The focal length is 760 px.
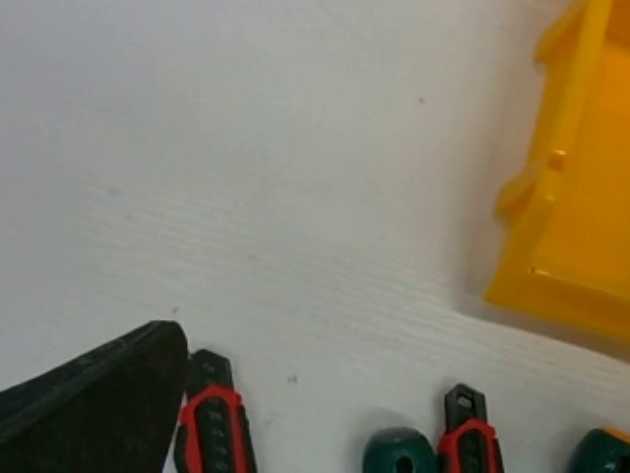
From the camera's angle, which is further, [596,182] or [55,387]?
[596,182]

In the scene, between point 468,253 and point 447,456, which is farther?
point 468,253

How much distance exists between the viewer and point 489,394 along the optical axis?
35.6 cm

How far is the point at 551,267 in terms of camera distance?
0.326m

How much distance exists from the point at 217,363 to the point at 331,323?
56mm

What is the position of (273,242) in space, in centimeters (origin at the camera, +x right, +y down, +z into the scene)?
(-1.8, 0.3, 36.2)

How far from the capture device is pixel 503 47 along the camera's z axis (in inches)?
15.52

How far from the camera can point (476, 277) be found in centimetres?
36.7

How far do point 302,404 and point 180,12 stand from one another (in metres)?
0.197

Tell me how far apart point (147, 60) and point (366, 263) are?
0.462 ft

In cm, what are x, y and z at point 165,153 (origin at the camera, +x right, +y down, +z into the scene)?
(-6.8, -3.8, 36.6)

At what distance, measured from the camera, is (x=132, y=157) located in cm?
36.4

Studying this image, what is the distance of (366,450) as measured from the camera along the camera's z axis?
1.069ft

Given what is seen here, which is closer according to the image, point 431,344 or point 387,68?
point 431,344

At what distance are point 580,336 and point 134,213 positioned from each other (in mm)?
222

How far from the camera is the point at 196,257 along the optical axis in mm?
357

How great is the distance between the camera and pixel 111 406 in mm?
123
